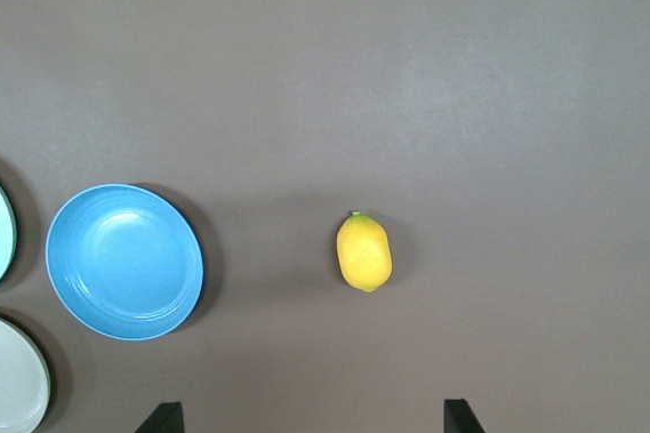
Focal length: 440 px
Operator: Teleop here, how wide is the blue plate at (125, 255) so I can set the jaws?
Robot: approx. 19.7 centimetres
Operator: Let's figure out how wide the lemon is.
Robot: approx. 5.7 centimetres
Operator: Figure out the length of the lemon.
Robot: approx. 9.1 centimetres
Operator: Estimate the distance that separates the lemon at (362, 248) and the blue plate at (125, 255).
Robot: approx. 30.3 centimetres
